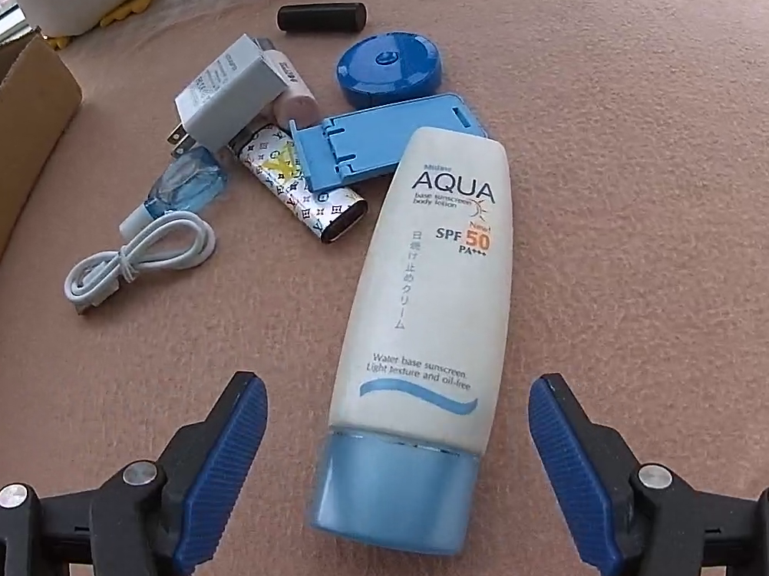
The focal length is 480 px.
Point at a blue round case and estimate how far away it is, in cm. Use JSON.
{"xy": [391, 70], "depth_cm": 20.7}
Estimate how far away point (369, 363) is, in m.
0.125
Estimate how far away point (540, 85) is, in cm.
20.7
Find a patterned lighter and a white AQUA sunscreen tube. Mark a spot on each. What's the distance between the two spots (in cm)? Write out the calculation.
Patterned lighter: pixel (302, 192), depth ≈ 18.2 cm
White AQUA sunscreen tube: pixel (425, 292), depth ≈ 13.5 cm
Gap across the image ≈ 5.7 cm
Depth gap = 18.2 - 13.5 = 4.7 cm
Distance = sqrt(gap across the image^2 + depth gap^2) = sqrt(5.7^2 + 4.7^2) = 7.4 cm
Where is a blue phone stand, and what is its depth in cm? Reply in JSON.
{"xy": [371, 143], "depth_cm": 18.7}
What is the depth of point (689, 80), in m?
0.198
